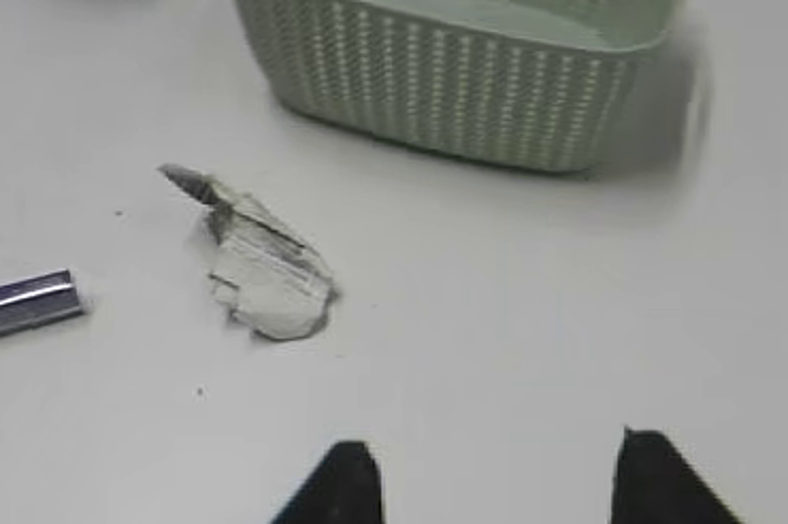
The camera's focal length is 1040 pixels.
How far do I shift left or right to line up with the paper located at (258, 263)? Left 9.6 cm.
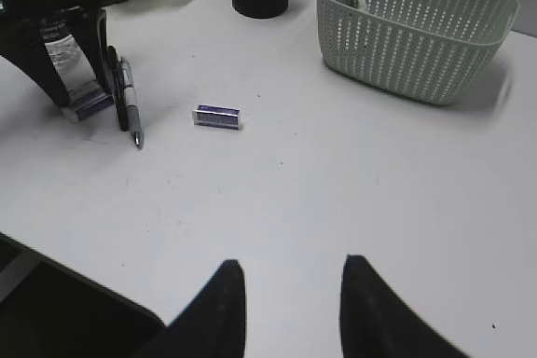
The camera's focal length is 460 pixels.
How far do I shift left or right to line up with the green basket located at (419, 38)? Right 12.8 cm.
